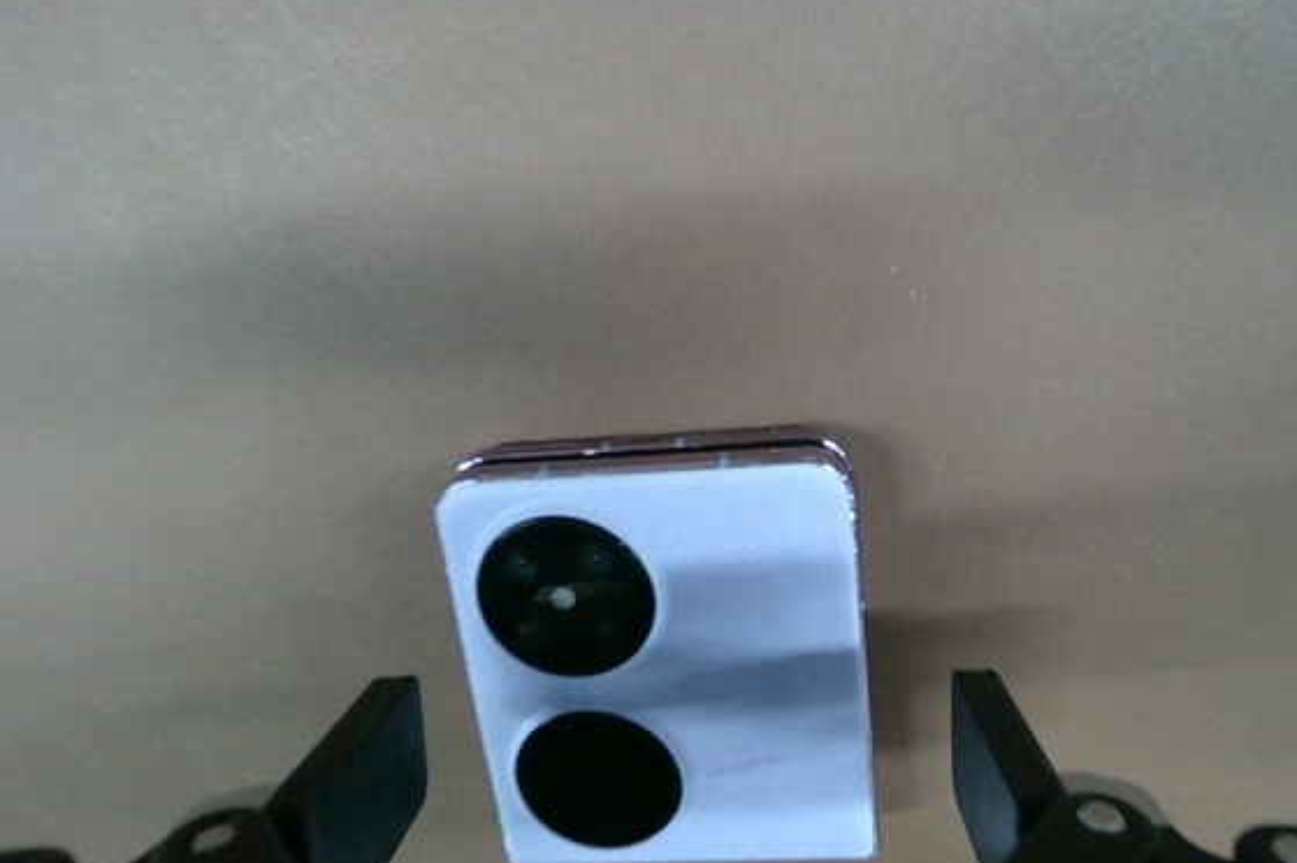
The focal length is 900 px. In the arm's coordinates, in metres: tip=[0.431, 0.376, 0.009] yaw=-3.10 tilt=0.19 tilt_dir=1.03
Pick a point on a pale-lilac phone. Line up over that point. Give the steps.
Pale-lilac phone: pixel (662, 673)
Going straight down, the gripper lands at: (688, 690)
Gap right in the picture ~ -0.004 m
Gap up in the picture ~ 0.007 m
Picture right, in the arm's axes = (cos(yaw), sin(yaw)) = (cos(-3.10), sin(-3.10)) = (-0.999, -0.042)
Picture up, in the arm's axes = (-sin(yaw), cos(yaw)) = (0.042, -0.999)
Move = gap right * picture right + gap up * picture up = -0.004 * (-0.999, -0.042) + 0.007 * (0.042, -0.999) = (0.004, -0.007) m
Target = tip + move = (0.431, 0.376) + (0.004, -0.007) = (0.435, 0.369) m
Distance to move = sqrt(0.004**2 + (-0.007)**2) = 0.008 m
Already lined up (within 0.02 m)? 0.008 < 0.02, so yes
